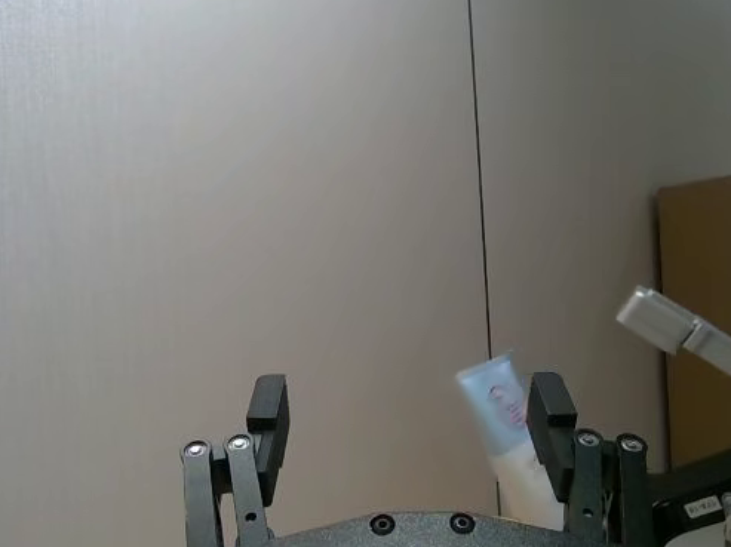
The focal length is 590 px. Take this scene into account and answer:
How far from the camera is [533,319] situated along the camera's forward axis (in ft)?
2.31

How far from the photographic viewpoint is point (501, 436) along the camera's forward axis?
0.42 metres

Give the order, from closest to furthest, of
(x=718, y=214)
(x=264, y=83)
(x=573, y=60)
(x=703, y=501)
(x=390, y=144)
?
1. (x=703, y=501)
2. (x=264, y=83)
3. (x=390, y=144)
4. (x=573, y=60)
5. (x=718, y=214)

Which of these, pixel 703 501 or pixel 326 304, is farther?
pixel 326 304

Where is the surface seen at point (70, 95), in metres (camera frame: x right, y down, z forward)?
(-0.189, -0.114, 0.382)

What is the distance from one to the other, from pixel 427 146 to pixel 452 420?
287mm

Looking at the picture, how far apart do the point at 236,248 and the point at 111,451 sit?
6.55 inches

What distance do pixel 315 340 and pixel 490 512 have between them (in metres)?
0.32

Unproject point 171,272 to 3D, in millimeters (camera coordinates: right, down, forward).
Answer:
(-138, -1, 420)

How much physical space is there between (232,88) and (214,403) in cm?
24.1

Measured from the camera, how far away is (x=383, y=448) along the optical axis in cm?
54.4

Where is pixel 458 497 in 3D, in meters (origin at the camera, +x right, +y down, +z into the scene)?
(0.100, 0.238, 0.612)

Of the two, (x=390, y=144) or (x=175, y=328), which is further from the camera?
(x=390, y=144)

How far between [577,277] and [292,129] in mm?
463

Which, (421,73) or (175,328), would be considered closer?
(175,328)

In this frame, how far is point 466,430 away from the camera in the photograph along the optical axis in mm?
624

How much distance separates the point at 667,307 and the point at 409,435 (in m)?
0.29

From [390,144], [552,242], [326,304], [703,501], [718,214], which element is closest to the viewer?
[703,501]

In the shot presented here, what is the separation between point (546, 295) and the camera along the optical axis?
0.72m

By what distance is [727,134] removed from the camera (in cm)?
117.9

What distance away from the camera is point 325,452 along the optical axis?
0.50 m

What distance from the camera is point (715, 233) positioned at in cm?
85.2

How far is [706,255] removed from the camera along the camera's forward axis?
2.834ft
